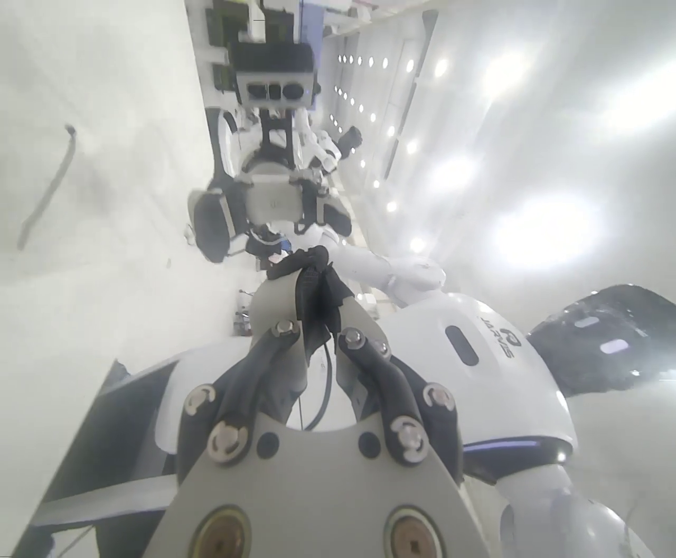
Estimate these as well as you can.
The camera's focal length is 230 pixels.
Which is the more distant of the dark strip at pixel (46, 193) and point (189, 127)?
Point (189, 127) is deeper.

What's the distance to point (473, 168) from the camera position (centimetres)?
It's roughly 386.9 cm from the lens.

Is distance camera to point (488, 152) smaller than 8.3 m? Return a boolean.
true

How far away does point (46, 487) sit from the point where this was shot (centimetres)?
Estimated at 20.1 cm.

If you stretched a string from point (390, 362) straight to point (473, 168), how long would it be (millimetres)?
About 4846 mm apart.

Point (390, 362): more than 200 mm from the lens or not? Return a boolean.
false

